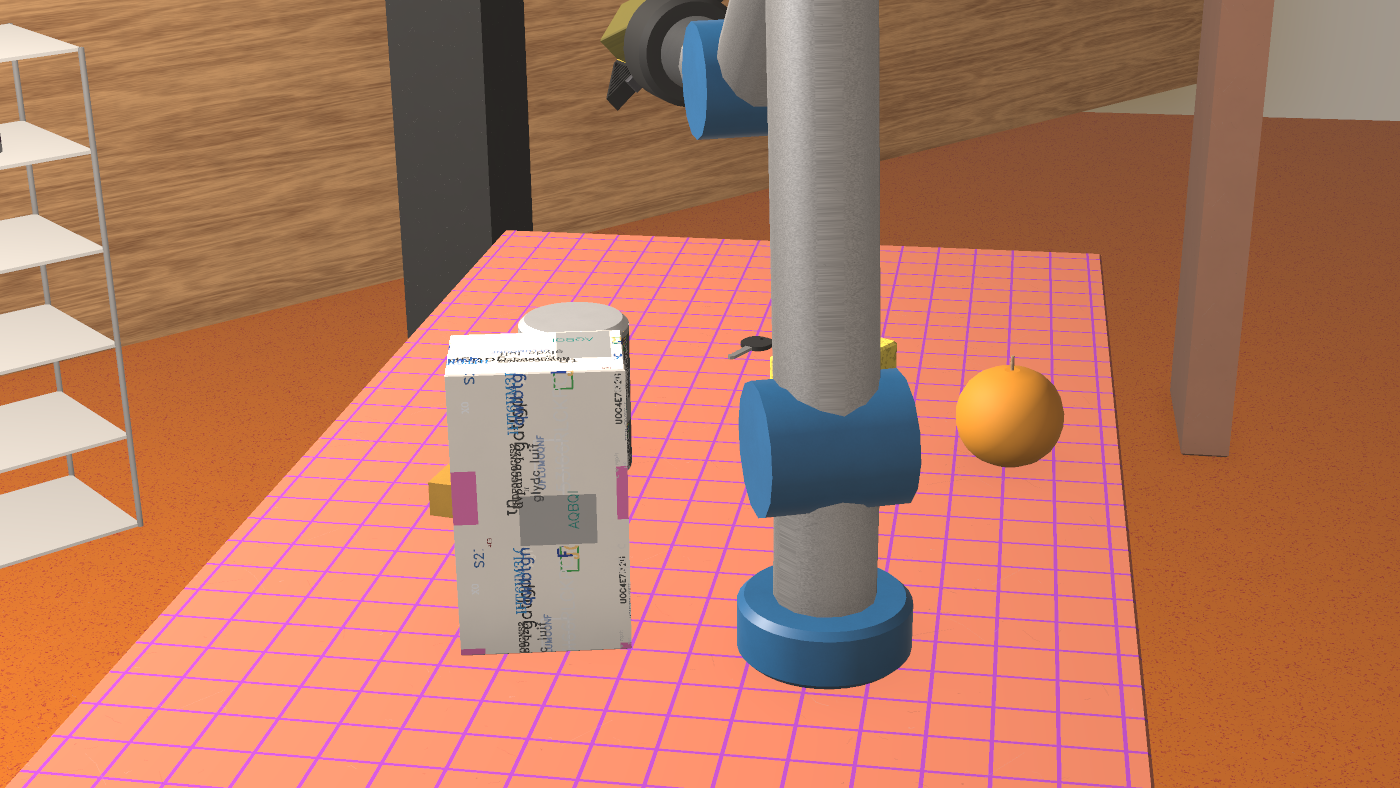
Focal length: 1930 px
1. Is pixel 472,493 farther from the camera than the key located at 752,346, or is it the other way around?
the key located at 752,346
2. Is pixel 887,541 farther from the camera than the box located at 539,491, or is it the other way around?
pixel 887,541
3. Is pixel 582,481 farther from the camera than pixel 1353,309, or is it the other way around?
pixel 1353,309
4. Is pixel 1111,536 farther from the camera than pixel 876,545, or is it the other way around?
pixel 1111,536
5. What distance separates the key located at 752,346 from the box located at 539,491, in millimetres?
518 millimetres
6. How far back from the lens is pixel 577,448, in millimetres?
1042 millimetres
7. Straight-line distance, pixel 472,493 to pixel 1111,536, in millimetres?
423 millimetres
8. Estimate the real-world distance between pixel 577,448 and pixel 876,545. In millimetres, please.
172 millimetres
